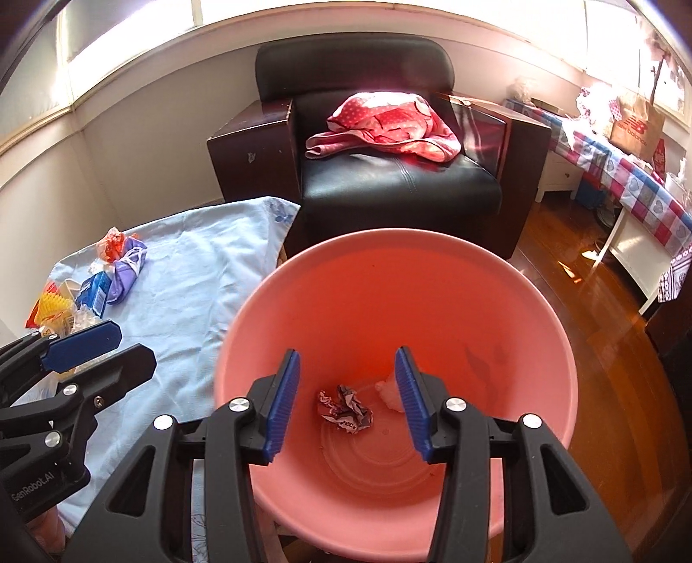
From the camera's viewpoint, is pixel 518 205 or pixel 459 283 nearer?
pixel 459 283

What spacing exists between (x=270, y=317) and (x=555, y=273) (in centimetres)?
110.0

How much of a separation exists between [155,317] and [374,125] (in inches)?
30.48

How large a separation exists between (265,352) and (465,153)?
87.7cm

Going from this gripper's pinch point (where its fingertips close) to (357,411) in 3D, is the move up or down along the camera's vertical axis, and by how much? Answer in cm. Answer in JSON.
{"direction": "down", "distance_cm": 8.2}

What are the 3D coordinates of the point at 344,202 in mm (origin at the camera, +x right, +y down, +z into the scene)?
(-6, -191, 598)

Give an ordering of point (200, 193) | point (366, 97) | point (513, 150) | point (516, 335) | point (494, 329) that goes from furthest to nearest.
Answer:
point (200, 193) > point (366, 97) > point (513, 150) > point (494, 329) > point (516, 335)

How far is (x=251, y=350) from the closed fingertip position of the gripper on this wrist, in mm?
72

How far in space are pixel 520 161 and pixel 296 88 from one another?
31.37 inches

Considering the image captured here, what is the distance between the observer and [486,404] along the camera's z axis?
8.53 inches

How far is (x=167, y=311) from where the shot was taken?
22.5cm

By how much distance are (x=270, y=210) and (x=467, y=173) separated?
0.578 meters

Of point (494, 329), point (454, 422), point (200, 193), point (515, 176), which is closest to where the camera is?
point (454, 422)

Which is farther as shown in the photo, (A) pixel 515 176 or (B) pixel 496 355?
(A) pixel 515 176

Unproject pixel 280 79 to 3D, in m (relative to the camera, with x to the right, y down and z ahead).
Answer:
(-0.246, -0.756, 0.742)

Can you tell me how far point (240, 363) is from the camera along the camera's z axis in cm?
14.9

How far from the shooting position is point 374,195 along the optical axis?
602mm

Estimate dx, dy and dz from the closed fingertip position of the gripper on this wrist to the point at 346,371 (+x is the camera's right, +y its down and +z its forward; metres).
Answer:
(-0.001, 0.049, 0.127)

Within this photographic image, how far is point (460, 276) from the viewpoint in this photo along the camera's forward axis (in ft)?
0.678

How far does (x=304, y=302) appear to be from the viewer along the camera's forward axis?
0.204 m

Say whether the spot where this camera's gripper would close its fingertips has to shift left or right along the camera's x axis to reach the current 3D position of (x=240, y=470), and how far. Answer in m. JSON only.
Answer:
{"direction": "left", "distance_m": 0.028}

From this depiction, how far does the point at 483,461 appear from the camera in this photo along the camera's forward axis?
0.050 metres

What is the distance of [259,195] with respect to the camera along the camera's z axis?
552 millimetres

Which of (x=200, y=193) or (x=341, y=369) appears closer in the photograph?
(x=341, y=369)

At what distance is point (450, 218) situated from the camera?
65.0cm

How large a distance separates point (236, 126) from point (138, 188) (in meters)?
1.003

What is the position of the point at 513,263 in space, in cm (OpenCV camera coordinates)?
(63.3, -8.1, 87.2)
